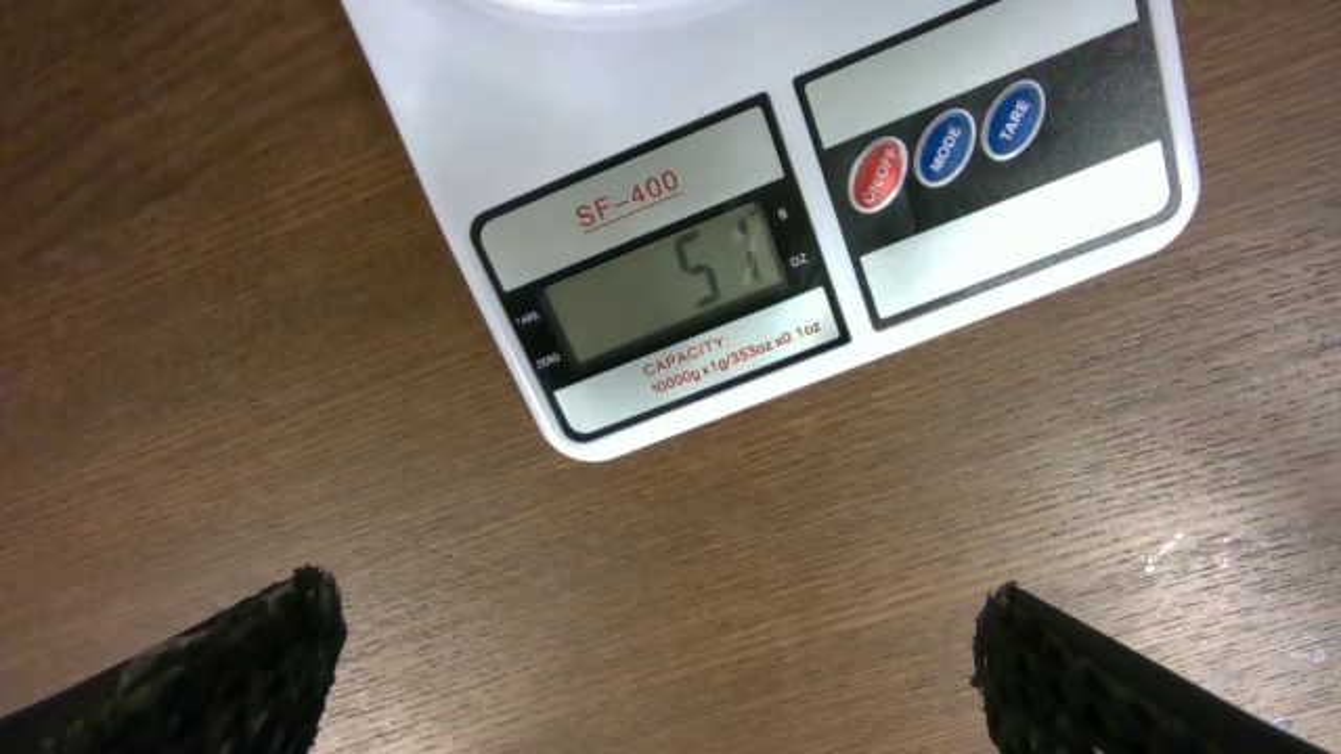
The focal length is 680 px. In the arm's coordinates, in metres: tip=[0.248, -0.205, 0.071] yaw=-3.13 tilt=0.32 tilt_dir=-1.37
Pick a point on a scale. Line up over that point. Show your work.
Scale: at (757, 187)
Where the gripper would land: (687, 465)
Offset right in the picture ≈ 0.015 m
Offset up in the picture ≈ 0.067 m
Picture right, in the arm's axes = (cos(yaw), sin(yaw)) = (cos(-3.13), sin(-3.13)) = (-1.000, -0.012)
Picture up, in the arm's axes = (-sin(yaw), cos(yaw)) = (0.012, -1.000)
Move = offset right × picture right + offset up × picture up = 0.015 × (-1.000, -0.012) + 0.067 × (0.012, -1.000) = (-0.014, -0.067) m
Goal = tip + move = (0.248, -0.205) + (-0.014, -0.067) = (0.234, -0.272) m
Length of the move = √((-0.014)² + (-0.067)²) = 0.068 m
Already lined up (within 0.02 m)? 0.068 ≥ 0.02, so no
